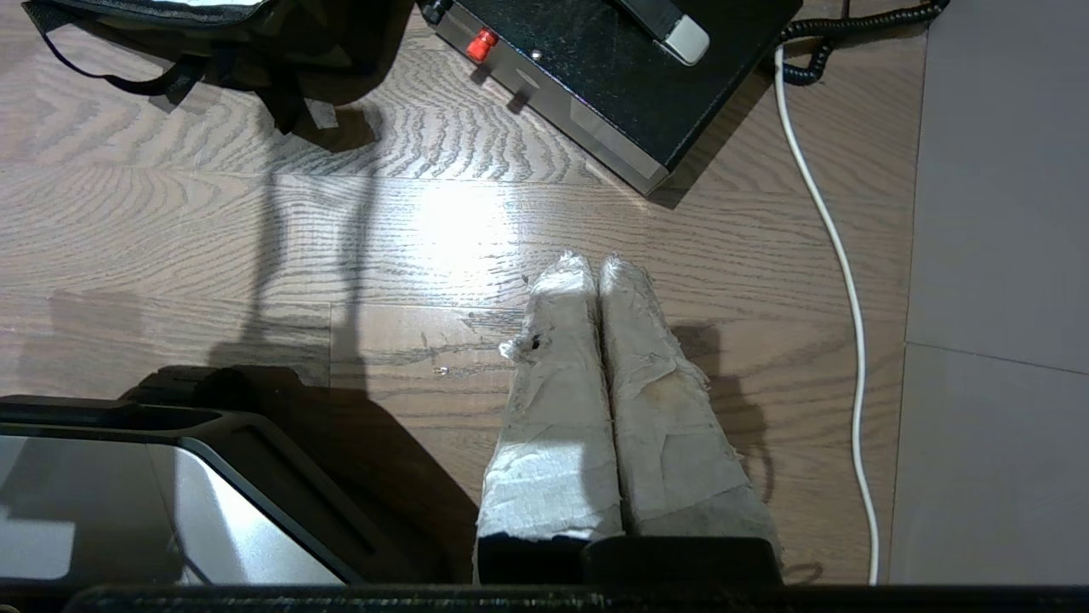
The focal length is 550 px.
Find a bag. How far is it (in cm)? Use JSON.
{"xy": [289, 49], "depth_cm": 46.6}
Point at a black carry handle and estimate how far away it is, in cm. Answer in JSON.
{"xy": [175, 82], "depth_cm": 55.9}
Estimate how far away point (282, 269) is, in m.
0.576
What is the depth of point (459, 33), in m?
0.483
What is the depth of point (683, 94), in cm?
41.6
